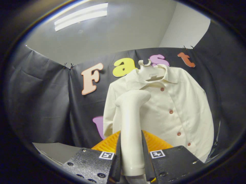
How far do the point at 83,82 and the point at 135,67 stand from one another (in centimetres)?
54.1

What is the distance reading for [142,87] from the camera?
0.308m

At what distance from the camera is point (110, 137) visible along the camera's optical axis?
0.109 m

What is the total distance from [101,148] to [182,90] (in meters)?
0.351

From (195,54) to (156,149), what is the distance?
4.507ft

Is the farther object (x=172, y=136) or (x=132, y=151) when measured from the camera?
(x=172, y=136)

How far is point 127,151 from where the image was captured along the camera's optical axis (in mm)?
80

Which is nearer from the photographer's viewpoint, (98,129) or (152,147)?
(152,147)

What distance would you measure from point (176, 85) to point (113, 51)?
7.442 feet

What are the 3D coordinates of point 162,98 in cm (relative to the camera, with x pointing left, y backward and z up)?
(-14.1, -27.7, -2.7)

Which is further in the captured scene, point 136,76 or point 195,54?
point 195,54

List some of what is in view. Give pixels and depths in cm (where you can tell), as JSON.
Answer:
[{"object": "black cloth wall", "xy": [41, 97]}, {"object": "cream garment steamer", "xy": [131, 120]}, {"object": "orange ribbed basket", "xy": [155, 142], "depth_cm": 8.5}, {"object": "cream button-up shirt", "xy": [179, 107], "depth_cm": 25.1}, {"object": "pale hanger", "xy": [150, 66]}]

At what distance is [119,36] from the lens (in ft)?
5.303

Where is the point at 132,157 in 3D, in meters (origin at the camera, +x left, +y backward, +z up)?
(-0.009, -0.070, -0.092)

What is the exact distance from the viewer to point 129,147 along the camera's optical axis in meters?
0.086

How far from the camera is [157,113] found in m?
0.257

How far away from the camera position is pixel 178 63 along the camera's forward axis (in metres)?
0.713

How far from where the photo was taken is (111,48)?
1.977m
